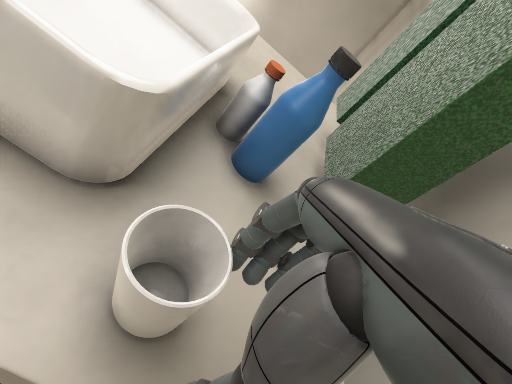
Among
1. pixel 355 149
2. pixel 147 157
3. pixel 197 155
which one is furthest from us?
pixel 355 149

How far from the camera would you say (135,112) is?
0.763 feet

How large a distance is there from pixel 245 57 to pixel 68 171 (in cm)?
62.1

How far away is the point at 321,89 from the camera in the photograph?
356mm

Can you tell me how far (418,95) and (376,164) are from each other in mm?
119

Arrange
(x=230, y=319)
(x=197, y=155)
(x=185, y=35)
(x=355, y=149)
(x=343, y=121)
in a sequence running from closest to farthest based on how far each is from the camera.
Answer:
(x=230, y=319) < (x=197, y=155) < (x=355, y=149) < (x=185, y=35) < (x=343, y=121)

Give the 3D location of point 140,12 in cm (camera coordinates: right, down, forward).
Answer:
(-21.0, -32.6, 51.8)

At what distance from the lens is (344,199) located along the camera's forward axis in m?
0.11

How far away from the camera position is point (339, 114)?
2.161 feet

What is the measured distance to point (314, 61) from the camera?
6.960 feet

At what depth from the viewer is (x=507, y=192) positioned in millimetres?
485

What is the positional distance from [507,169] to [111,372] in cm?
65.7

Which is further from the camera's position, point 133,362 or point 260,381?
point 133,362

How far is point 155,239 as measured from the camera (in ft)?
0.77

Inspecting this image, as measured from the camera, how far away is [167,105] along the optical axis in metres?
0.26

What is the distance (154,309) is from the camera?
17.4 centimetres

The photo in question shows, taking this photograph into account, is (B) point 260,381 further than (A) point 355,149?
No

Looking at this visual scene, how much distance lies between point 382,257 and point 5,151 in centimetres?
32.0

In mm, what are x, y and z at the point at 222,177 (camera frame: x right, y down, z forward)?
(-49, -21, 419)

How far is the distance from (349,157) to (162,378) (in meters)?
0.39

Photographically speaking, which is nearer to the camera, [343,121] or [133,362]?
[133,362]

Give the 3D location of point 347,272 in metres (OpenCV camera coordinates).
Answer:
(0.027, 0.023, 0.083)

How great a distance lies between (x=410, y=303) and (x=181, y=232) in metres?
0.20
